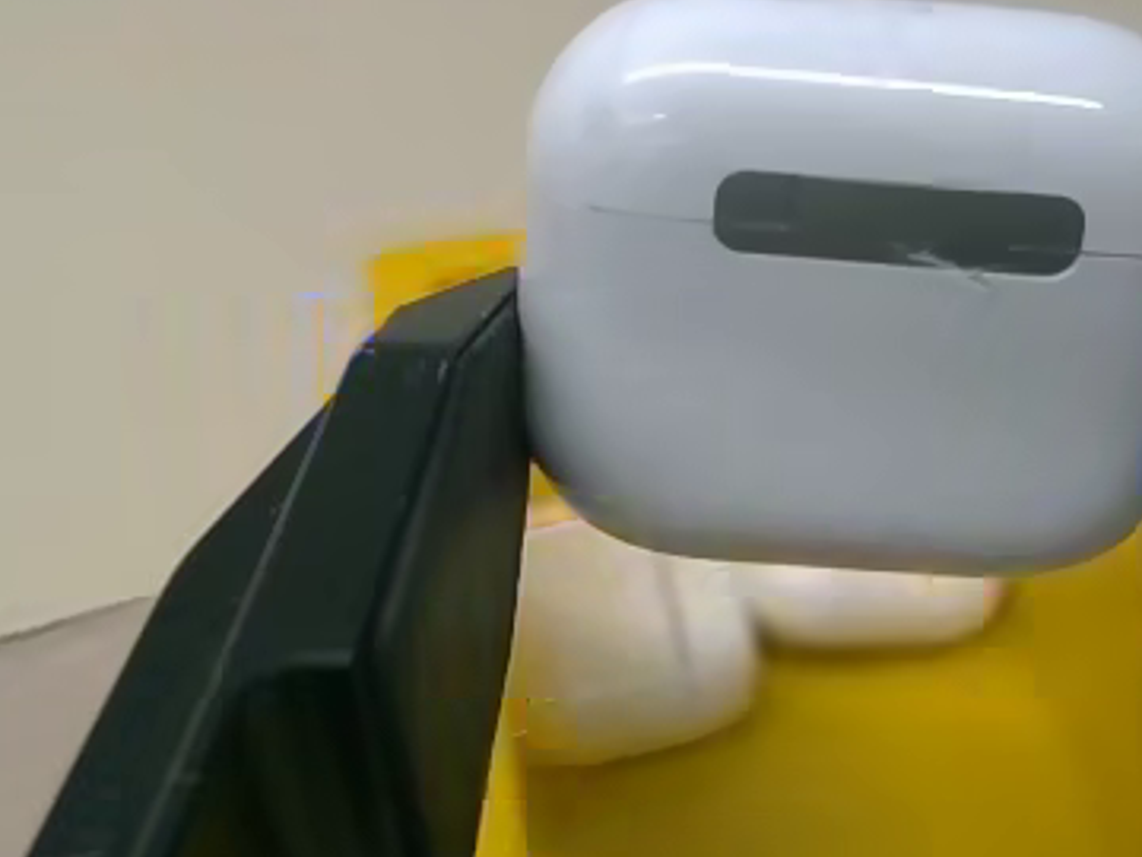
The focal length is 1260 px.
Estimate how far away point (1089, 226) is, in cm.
8.2
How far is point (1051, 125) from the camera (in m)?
0.081
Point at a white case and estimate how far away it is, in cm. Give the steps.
Pixel: (816, 344)
Edge pixels: (853, 567), (897, 0)
Apparent span = sqrt((897 - 853)^2 + (567 - 0)^2) = 569 px
Real span ≈ 4.1 cm
Depth = focal length * real span / apparent span = 1260 * 4.1 / 569 = 9.1 cm
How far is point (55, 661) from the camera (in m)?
0.223
